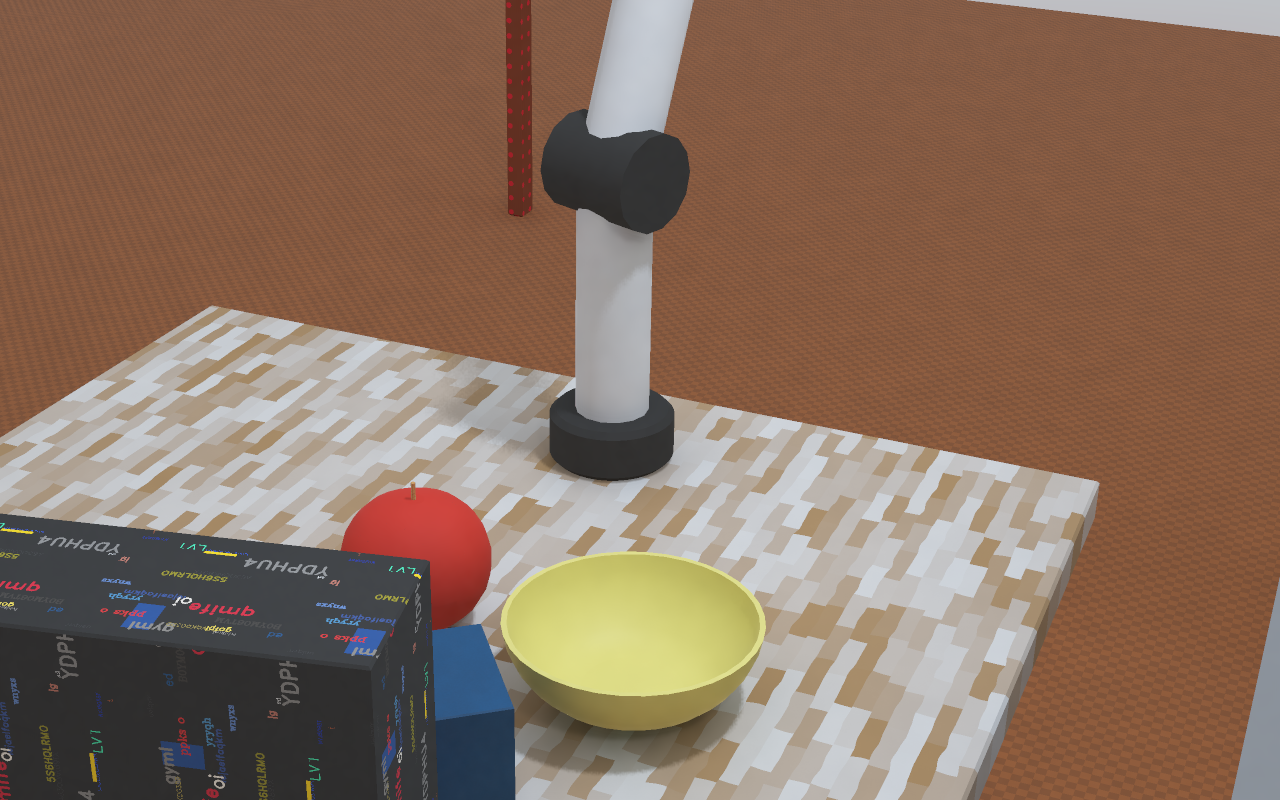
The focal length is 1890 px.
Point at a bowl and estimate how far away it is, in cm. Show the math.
Position in the image: (632, 638)
Edges: (504, 641), (762, 641)
Span in pixels = 762 − 504 = 258 px
Real span ≈ 13.5 cm
Distance = focal length × real span ÷ span in pixels = 1890 × 13.5 ÷ 258 = 98.9 cm
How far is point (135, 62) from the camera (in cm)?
446.3
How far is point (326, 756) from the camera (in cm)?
49.7
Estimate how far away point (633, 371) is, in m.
1.202
